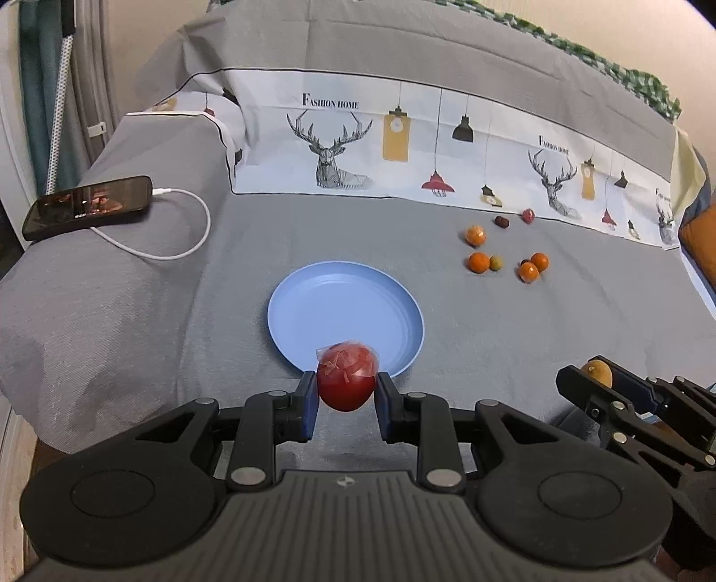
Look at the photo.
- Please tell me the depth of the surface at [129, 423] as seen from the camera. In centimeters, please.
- It's 23.1 cm away.
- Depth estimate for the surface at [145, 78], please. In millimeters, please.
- Depth: 558 mm.
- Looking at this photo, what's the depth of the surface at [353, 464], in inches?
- Roughly 12.8 in from the viewpoint.
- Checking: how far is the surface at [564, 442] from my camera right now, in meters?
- Close to 0.065 m.
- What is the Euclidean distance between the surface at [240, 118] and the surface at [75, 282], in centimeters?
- Close to 51.2 cm.
